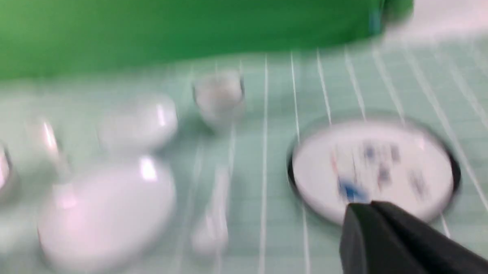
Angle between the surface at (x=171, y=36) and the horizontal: 85°
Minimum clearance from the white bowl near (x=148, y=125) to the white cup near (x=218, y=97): 1.3 in
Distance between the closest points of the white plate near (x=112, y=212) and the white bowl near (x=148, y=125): 0.9 in
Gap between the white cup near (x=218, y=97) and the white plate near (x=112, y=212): 3.8 in
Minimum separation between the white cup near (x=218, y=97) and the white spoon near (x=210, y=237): 3.1 in
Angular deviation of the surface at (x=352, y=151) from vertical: 90°
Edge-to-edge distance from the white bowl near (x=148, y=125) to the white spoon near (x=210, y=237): 4.0 in
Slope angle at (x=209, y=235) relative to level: 2°
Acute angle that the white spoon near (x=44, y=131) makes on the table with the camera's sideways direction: 51°
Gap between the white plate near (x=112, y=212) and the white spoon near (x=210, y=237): 1.4 in
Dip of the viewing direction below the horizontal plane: 45°
